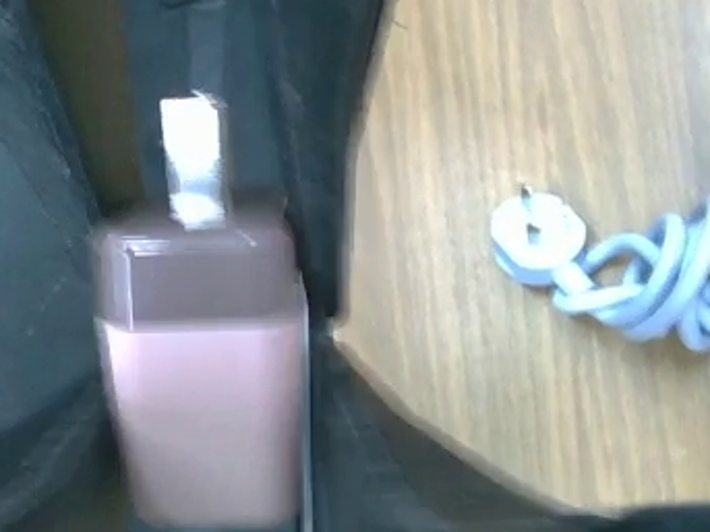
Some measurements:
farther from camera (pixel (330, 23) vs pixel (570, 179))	Pixel (570, 179)
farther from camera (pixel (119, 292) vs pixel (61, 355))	Pixel (61, 355)
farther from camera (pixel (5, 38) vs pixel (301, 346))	Pixel (301, 346)
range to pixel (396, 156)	404 mm
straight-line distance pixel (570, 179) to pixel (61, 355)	298 mm
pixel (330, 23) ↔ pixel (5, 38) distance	42 mm
